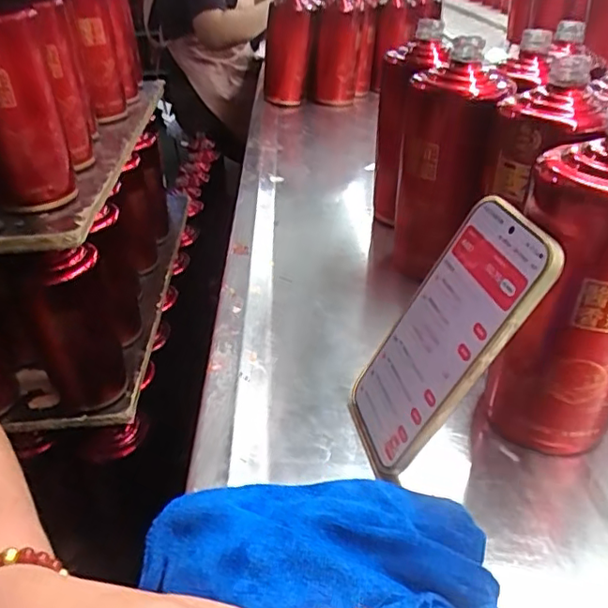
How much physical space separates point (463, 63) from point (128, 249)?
0.47m

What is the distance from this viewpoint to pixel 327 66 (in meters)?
1.00

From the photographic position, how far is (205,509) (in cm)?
29.6

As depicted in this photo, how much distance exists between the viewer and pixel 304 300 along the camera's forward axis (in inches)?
19.71

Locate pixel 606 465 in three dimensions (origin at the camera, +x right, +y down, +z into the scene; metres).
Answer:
(0.184, 0.098, 0.350)

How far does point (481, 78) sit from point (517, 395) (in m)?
0.25

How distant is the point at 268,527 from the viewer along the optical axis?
0.28 meters

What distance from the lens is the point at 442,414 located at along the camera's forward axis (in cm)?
31.3

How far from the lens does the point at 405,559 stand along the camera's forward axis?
25.9cm

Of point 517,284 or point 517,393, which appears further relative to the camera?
point 517,393

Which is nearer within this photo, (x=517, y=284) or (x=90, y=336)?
(x=517, y=284)

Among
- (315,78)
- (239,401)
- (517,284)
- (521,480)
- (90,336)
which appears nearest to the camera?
(517,284)

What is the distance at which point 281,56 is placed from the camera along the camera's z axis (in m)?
0.98

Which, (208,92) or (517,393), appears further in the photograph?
(208,92)

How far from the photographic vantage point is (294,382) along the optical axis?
413mm

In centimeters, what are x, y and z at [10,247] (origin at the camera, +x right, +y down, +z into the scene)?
(-24.8, -4.8, 48.7)

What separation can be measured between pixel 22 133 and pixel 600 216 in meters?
0.44

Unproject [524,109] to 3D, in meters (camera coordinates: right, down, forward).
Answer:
(0.152, -0.134, 0.397)

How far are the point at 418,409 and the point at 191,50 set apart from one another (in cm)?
122.4

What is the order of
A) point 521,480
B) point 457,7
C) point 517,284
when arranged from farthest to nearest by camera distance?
point 457,7 → point 521,480 → point 517,284

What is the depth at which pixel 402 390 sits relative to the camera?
1.134 ft

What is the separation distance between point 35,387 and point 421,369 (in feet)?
1.60

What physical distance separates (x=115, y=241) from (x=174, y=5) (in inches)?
35.91
